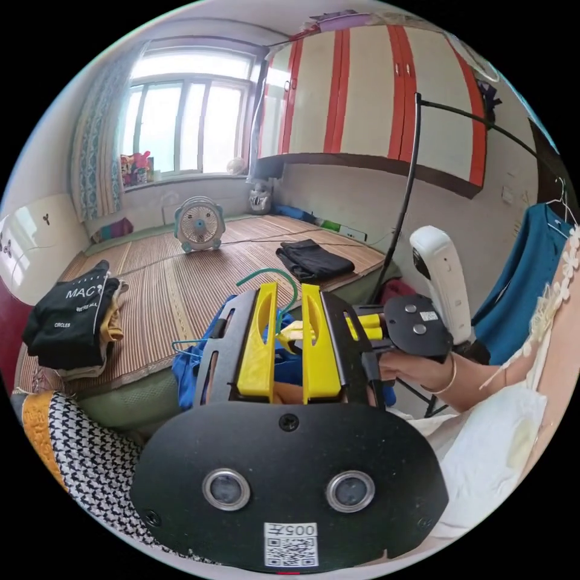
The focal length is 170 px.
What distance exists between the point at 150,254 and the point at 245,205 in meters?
1.510

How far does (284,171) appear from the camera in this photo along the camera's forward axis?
195.1cm

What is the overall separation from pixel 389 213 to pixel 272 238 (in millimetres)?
1128

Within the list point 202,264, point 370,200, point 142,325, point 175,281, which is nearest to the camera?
point 142,325

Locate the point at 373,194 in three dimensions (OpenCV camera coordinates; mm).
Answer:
(792, -950, 1383)

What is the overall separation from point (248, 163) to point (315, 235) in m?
1.537

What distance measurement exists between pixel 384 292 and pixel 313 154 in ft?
4.259

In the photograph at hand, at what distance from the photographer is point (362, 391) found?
6.0cm

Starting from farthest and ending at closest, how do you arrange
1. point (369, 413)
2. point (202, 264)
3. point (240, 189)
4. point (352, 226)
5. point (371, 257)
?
point (240, 189), point (352, 226), point (371, 257), point (202, 264), point (369, 413)

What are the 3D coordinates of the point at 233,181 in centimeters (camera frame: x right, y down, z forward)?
(-75.7, -143.1, 184.4)

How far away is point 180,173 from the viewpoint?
1.540m

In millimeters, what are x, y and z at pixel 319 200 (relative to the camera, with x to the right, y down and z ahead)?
(319, -1080, 1821)

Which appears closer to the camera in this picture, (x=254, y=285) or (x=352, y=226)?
(x=254, y=285)

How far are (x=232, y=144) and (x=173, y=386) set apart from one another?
281.6cm

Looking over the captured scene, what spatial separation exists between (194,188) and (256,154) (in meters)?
0.818

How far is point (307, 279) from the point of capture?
0.775 meters

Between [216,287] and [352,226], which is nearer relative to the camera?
[216,287]

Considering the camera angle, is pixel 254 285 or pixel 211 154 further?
pixel 211 154

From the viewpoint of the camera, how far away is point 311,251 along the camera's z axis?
101.9cm

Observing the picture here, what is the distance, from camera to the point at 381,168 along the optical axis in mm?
1116

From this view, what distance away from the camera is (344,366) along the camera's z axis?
0.070 metres

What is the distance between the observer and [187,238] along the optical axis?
0.915m

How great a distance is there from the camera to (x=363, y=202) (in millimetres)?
1485
